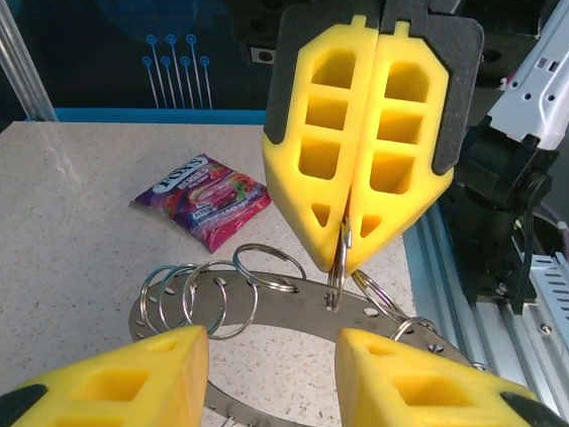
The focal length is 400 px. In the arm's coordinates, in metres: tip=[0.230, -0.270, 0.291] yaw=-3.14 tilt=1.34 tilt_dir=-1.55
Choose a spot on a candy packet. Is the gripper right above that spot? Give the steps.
Candy packet: pixel (210, 199)
Where the gripper would land: below the picture
Offset right in the picture ≈ -0.096 m
Offset up in the picture ≈ 0.349 m
Picture right, in the arm's axes = (cos(yaw), sin(yaw)) = (cos(-3.14), sin(-3.14)) = (-1.000, -0.002)
Picture up, in the arm's axes = (-sin(yaw), cos(yaw)) = (0.002, -1.000)
Move = offset right × picture right + offset up × picture up = -0.096 × (-1.000, -0.002) + 0.349 × (0.002, -1.000) = (0.097, -0.349) m
Target = tip + move = (0.230, -0.270) + (0.097, -0.349) = (0.327, -0.619) m
Distance to move = √(0.097² + (-0.349)²) = 0.362 m
Lined up (within 0.02 m)? 0.362 ≥ 0.02, so no
